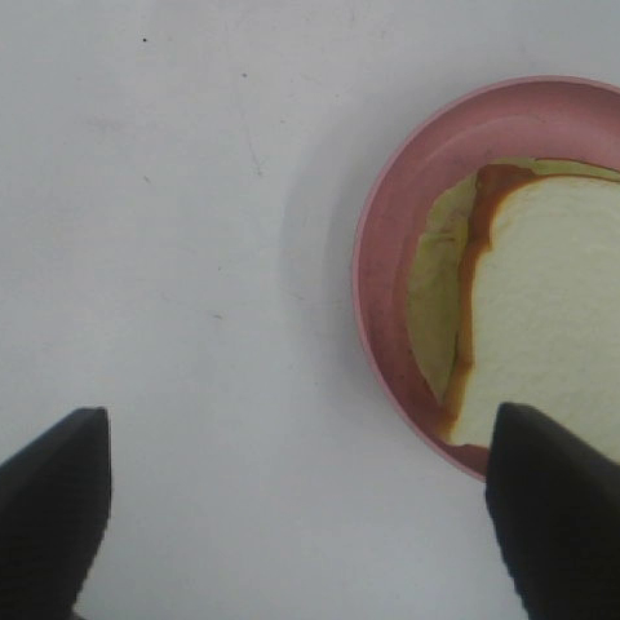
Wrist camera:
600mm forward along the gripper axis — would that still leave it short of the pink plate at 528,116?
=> No.
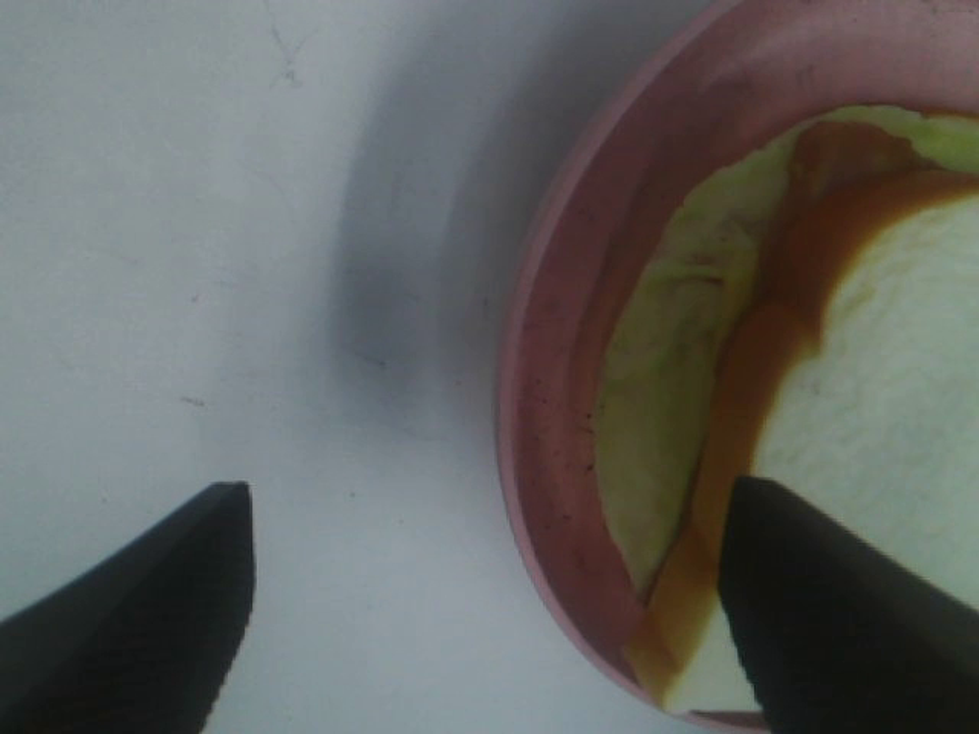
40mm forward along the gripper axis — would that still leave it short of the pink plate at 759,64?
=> Yes.
